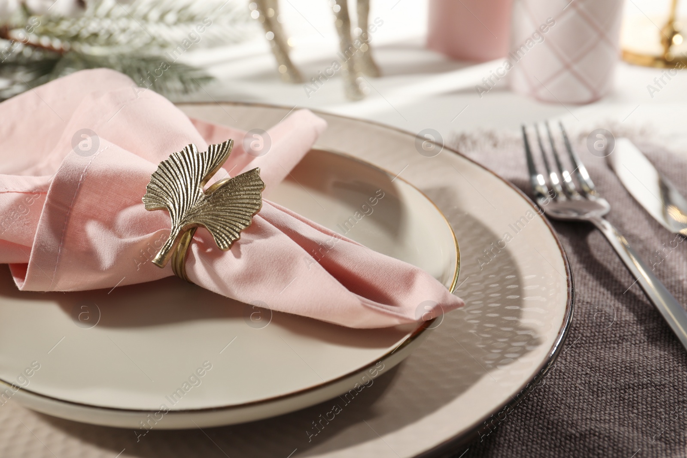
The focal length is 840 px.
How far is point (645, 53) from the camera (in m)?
0.668
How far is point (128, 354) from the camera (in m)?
0.330
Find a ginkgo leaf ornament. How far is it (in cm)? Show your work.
Position in the image: (200, 201)
Opposite edges: (153, 259), (257, 168)
Size in the image = sqrt((257 - 153)^2 + (259 - 168)^2) = 138 px
Actual size ≈ 5.8 cm
Distance from the camera = focal length * actual size / size in the image = 840 * 5.8 / 138 = 35.3 cm
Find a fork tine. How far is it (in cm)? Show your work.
Position in the image: (562, 168)
Opposite edges: (544, 123), (574, 198)
Size in the image = sqrt((574 - 544)^2 + (198 - 123)^2) = 81 px
Actual size ≈ 4.5 cm
Distance from the camera = focal length * actual size / size in the image = 840 * 4.5 / 81 = 46.7 cm
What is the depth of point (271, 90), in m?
0.637
